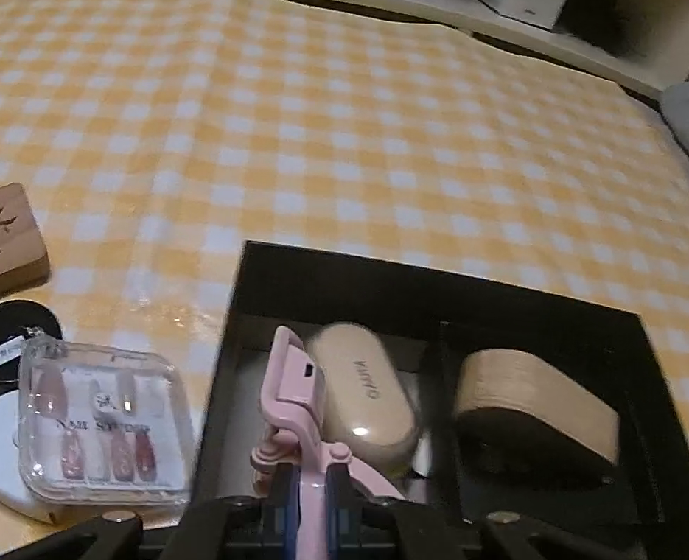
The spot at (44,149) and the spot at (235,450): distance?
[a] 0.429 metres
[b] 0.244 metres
[b] 0.244 metres
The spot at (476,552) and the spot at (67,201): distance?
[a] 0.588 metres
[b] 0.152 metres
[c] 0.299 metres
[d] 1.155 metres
[c] 0.299 metres
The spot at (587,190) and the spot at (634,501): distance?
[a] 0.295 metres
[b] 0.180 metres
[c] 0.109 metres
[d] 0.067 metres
[a] 0.295 metres
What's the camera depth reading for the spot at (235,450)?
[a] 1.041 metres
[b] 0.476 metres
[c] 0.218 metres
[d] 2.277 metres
[c] 0.218 metres
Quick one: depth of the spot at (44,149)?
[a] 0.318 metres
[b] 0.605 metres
[a] 0.318 metres
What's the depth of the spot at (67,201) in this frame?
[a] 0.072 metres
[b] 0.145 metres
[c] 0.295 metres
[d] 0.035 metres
[c] 0.295 metres
